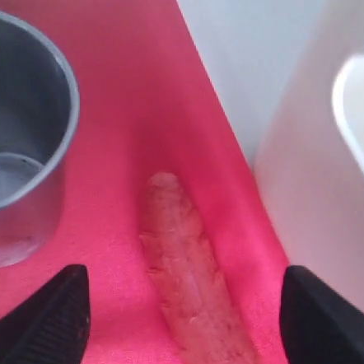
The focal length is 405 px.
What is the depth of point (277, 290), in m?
0.177
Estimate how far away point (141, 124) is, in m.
0.209
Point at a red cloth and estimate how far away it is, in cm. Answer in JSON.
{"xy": [128, 99], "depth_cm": 21.5}
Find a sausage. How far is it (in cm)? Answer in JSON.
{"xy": [193, 313], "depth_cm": 16.2}
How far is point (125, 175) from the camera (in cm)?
19.6
